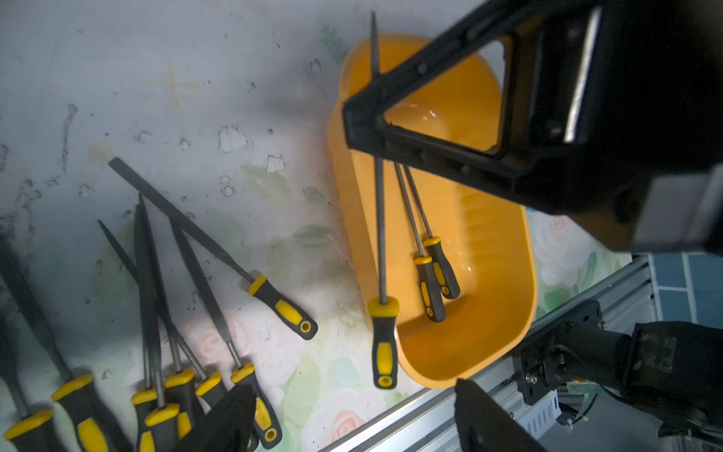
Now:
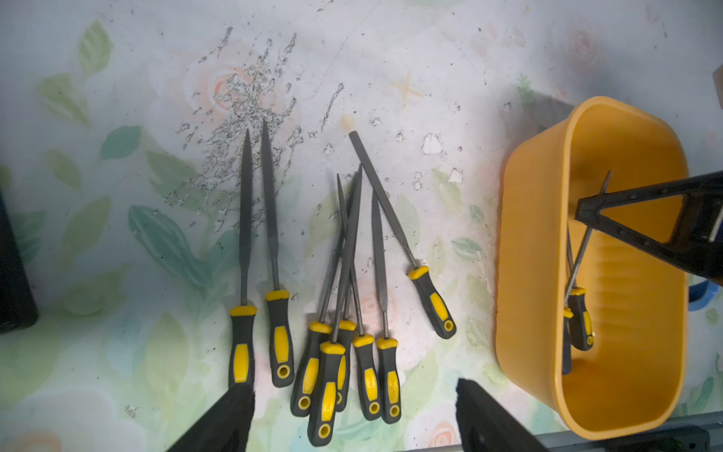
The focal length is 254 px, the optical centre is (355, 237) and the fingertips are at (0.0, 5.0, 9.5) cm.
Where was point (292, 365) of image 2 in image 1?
[130, 447]
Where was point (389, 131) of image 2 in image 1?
[166, 141]
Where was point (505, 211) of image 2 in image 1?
[338, 182]
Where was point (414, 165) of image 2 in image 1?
[216, 170]
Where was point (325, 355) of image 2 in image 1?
[151, 427]
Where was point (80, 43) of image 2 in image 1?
out of view
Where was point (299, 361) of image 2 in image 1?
[136, 439]
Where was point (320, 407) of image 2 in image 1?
out of view
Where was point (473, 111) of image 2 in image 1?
[273, 83]
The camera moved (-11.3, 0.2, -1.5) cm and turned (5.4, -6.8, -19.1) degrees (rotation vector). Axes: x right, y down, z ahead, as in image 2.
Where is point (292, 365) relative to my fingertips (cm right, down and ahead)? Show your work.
In image 1: (130, 447)
Lens distortion: small
With the camera's turn undone = (130, 447) rotated by (-5.4, 6.8, 19.1) degrees = (111, 384)
Disparity in x = 111 - 292 = -181 px
Pixels from centre = 111 - 355 = -244 px
Depth = (focal length * move right - pixels from centre * move ahead) / disparity = (254 * (-11.3) - (-244) * (-1.5)) / (-181) = (-2870.2 - 366) / (-181) = -3236.2 / (-181) = 17.9 cm
Right of the camera ~ -4.4 cm
Down from the camera ~ 8.4 cm
Offset = (right, down, depth) - fingertips = (-4.4, 8.4, 17.9) - (0.0, 5.0, 9.5) = (-4.4, 3.4, 8.4) cm
Between the fingers? no
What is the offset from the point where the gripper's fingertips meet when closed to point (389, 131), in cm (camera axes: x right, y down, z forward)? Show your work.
In image 1: (166, 141)
Lens distortion: small
With the camera's turn undone = (166, 141) rotated by (-5.4, 6.8, 19.1) degrees = (247, 127)
Disparity in x = 247 - 389 = -142 px
Pixels from centre = 247 - 355 = -108 px
Depth = (focal length * move right - pixels from centre * move ahead) / disparity = (254 * (-11.3) - (-108) * (-1.5)) / (-142) = (-2870.2 - 162) / (-142) = -3032.2 / (-142) = 21.4 cm
Right of the camera ~ 2.9 cm
Down from the camera ~ -8.4 cm
Offset = (right, down, depth) - fingertips = (2.9, -8.4, 21.4) - (0.0, 5.0, 9.5) = (2.9, -13.4, 11.9) cm
Between the fingers? no
